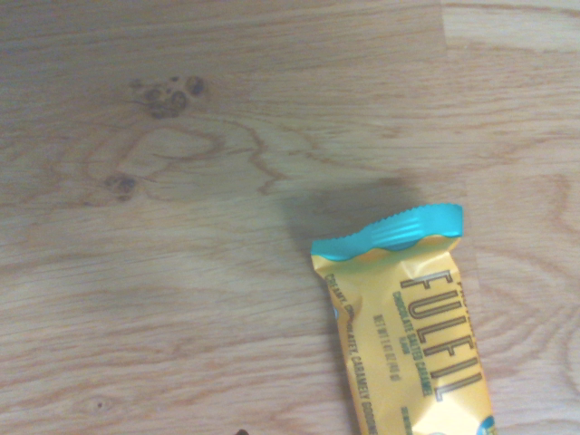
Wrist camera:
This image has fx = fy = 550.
please estimate depth for the packet at (411, 317)
I need it in cm. A rough figure will do.
Answer:
around 19 cm
9 cm — is the point at (3, 273) closer than that to the camera? True or false?
Answer:
false
So how far away from us is the point at (157, 412) in this picture (cm)? A rough figure will do.
Answer:
around 20 cm
Camera-to-point at (355, 179) range (cm)? A rough figure will do.
Answer:
around 22 cm
